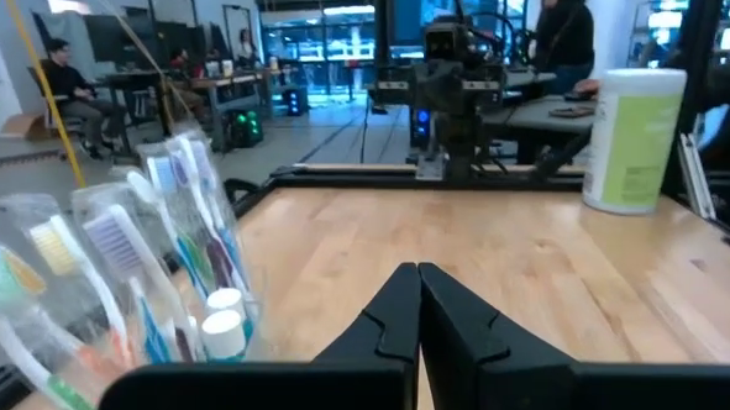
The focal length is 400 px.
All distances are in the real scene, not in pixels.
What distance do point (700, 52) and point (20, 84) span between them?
6.51 meters

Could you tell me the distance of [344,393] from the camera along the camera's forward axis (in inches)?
1.41

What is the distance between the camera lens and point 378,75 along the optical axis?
0.59 m

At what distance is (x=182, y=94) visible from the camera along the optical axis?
437.2 centimetres

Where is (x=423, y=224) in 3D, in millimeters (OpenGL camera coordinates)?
(89, -29, -608)

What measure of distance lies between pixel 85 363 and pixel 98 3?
5247 mm

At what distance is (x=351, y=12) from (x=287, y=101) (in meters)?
1.45

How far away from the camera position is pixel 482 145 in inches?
28.76

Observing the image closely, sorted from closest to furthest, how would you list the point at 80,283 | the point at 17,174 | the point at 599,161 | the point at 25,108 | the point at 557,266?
1. the point at 80,283
2. the point at 557,266
3. the point at 599,161
4. the point at 17,174
5. the point at 25,108

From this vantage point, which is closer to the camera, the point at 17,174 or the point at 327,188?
the point at 327,188

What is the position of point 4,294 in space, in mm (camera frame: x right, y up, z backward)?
(-154, -38, -174)

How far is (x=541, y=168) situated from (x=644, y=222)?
0.628 ft

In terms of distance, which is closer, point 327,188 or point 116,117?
point 327,188

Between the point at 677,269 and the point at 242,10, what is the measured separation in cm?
579.3

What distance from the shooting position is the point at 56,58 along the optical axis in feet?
13.16

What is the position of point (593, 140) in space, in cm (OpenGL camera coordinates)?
(36.3, 10.3, -62.1)

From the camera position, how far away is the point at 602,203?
2.029 ft

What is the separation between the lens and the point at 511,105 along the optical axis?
1272 mm

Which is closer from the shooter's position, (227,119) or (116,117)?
(116,117)

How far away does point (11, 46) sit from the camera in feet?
15.80

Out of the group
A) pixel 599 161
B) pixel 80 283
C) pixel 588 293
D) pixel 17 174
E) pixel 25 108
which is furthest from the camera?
pixel 25 108

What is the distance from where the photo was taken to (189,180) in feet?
1.01

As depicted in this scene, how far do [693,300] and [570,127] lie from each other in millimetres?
643
